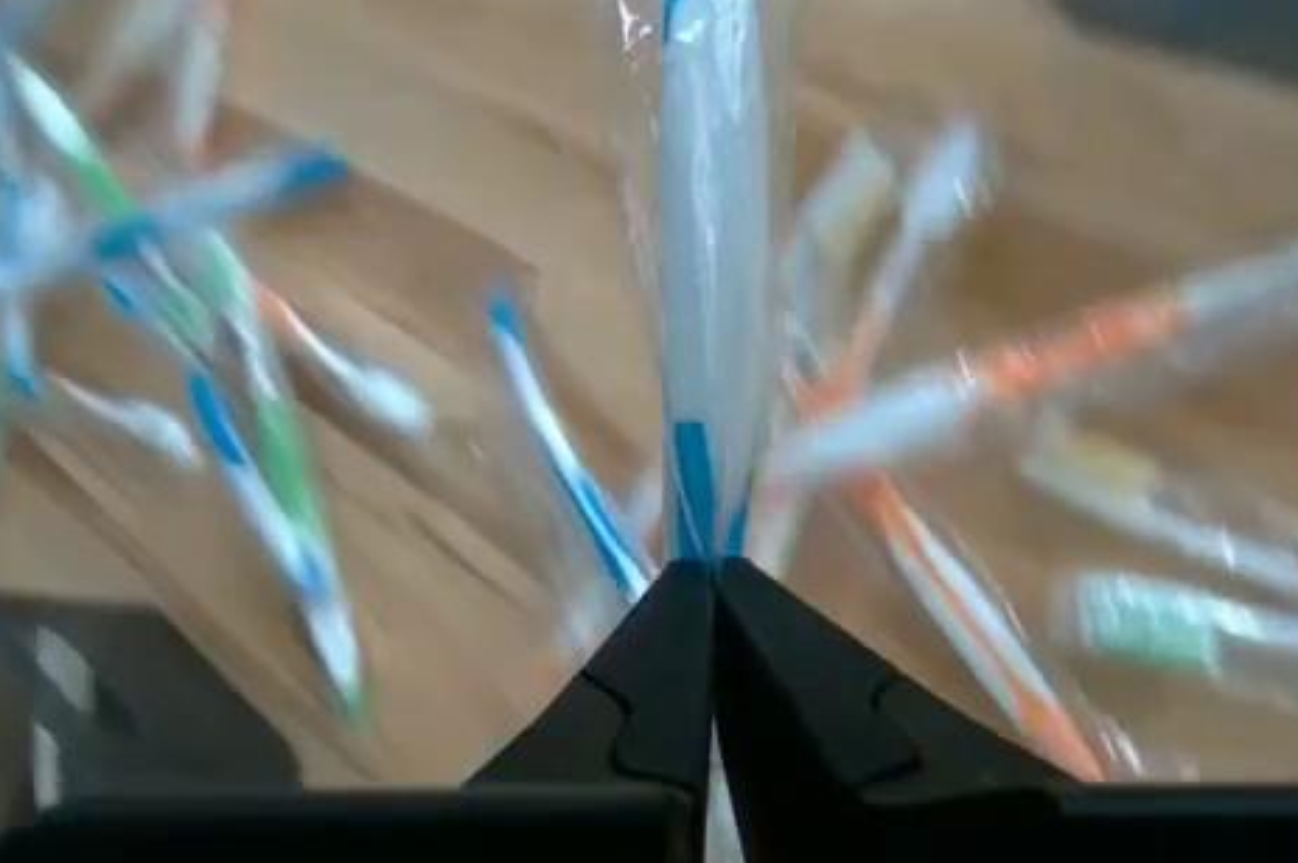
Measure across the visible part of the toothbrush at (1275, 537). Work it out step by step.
Real span ≈ 1.8 cm
Edge pixels: (1259, 583), (1285, 512)
Span in pixels = √((1285 − 1259)² + (583 − 512)²) = 76 px
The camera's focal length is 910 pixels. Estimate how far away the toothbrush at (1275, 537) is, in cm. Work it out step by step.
Depth = focal length × real span ÷ span in pixels = 910 × 1.8 ÷ 76 = 21.6 cm
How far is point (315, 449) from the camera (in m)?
0.33
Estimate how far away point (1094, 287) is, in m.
0.24
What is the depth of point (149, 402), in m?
0.36
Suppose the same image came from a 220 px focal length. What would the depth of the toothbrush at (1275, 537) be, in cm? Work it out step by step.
Depth = focal length × real span ÷ span in pixels = 220 × 1.8 ÷ 76 = 5.2 cm
